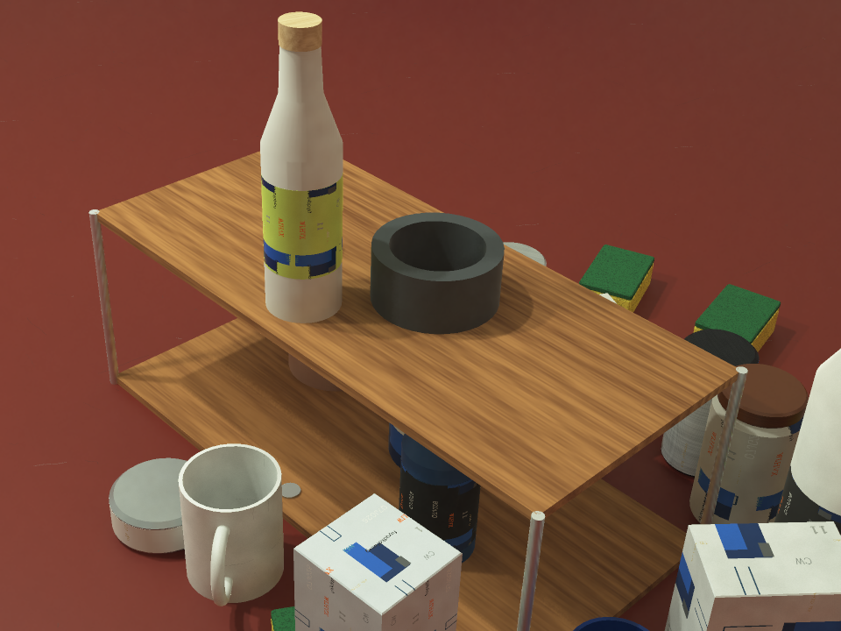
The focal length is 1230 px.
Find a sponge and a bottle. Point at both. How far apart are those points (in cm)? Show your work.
Sponge: pixel (619, 275), depth ≈ 130.7 cm
Bottle: pixel (301, 182), depth ≈ 87.6 cm
Offset across the image ≈ 30.1 cm
Depth offset = 130.7 − 87.6 = 43.1 cm
Distance = √(offset across the image² + depth offset²) = √(30.1² + 43.1²) = 52.6 cm
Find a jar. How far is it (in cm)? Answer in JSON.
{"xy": [752, 447], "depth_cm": 97.0}
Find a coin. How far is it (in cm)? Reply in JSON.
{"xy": [290, 490], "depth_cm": 104.6}
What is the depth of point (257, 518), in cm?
91.2
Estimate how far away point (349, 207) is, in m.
1.097
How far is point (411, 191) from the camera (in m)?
1.515
